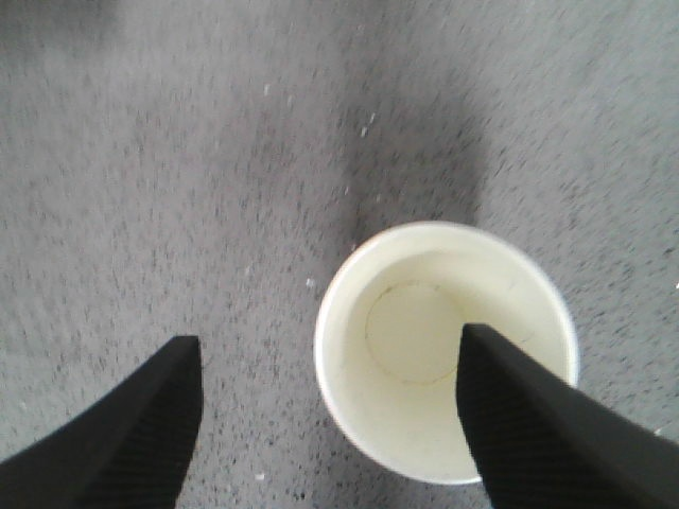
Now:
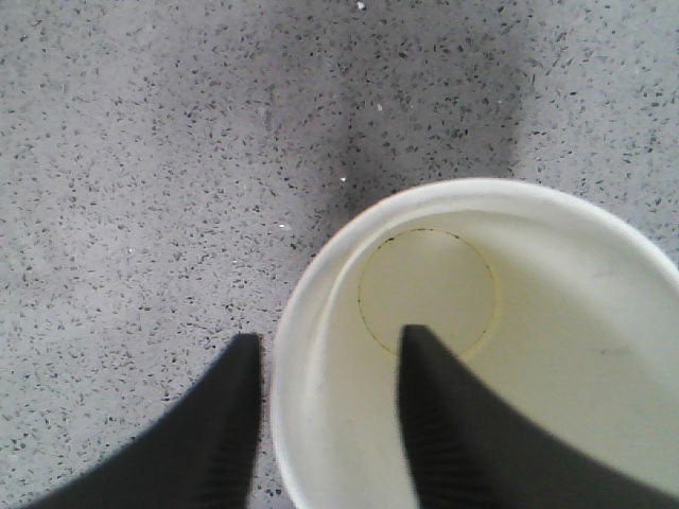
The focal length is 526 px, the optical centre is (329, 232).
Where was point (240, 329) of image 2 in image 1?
[275, 359]
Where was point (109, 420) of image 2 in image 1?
hidden
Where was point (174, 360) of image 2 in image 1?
[223, 385]
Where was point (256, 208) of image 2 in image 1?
[289, 268]
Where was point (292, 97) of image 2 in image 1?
[316, 191]
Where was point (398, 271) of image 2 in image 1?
[393, 314]
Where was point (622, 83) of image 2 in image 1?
[543, 182]
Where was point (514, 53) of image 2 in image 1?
[468, 163]
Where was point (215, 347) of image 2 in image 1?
[255, 374]
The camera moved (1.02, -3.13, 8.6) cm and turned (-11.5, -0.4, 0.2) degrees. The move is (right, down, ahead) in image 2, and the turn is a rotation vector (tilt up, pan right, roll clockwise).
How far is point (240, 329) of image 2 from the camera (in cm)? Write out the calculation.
Same point in image 1: (275, 359)
Lens distortion: small
Without the rotation = (275, 359) rotated by (11.5, 0.4, -0.2) degrees = (280, 251)
Parallax in y = 251 - 329 = -78 px
Pixels from centre = 251 - 232 = 19 px
Depth = (focal length · move down - pixels from centre · move ahead) / parallax = (526 · (-3.13) - 19 · 8.6) / (-78) = (-1646.38 - 163.4) / (-78) = -1809.78 / (-78) = 23.2 cm
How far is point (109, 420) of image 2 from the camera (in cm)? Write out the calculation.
Same point in image 1: hidden, so can't triangulate
Estimated depth ≈ 24.7 cm
